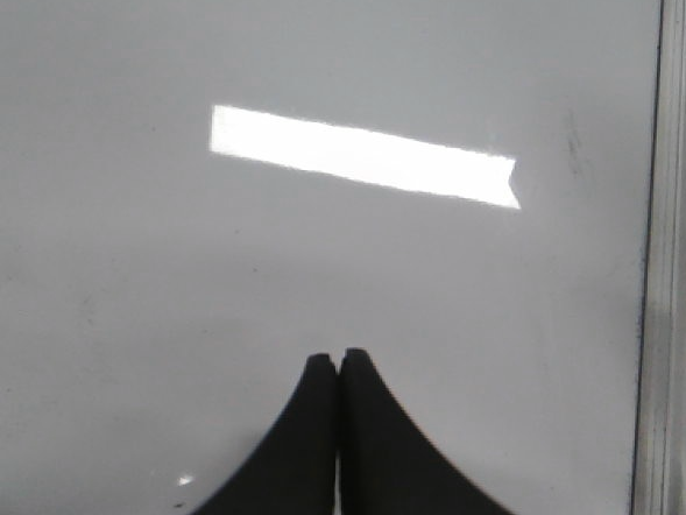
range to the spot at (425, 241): 18.0 centimeters.
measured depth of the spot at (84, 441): 15.7 centimeters.
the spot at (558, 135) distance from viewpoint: 19.5 centimeters.
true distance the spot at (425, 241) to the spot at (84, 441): 11.3 centimeters.
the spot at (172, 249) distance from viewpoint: 16.9 centimeters.
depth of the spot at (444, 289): 17.7 centimeters.
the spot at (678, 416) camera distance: 17.6 centimeters.
